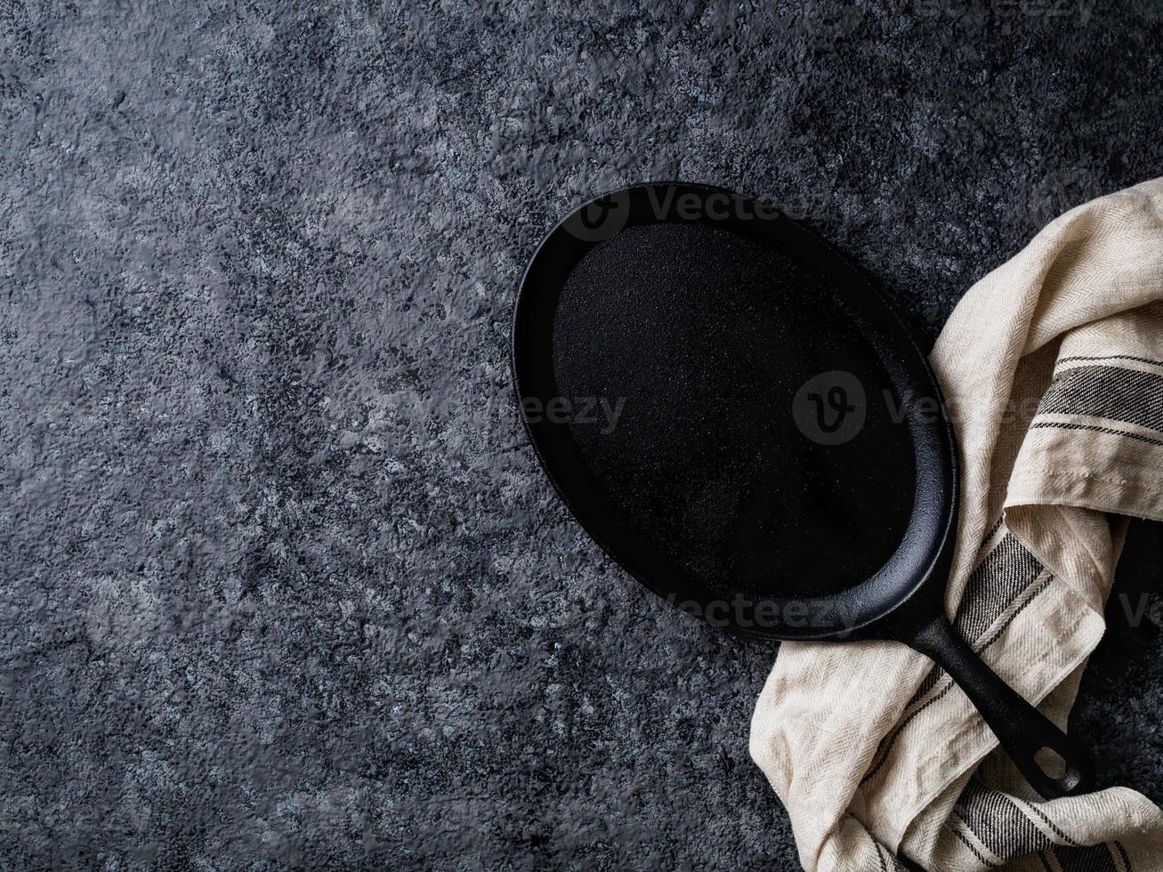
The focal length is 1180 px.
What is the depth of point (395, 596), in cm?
67.8
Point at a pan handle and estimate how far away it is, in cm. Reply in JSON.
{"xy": [1010, 716], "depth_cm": 58.9}
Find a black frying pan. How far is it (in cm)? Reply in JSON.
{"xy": [755, 435], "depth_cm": 63.8}
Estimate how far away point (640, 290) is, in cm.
64.0
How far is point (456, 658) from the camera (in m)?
0.676
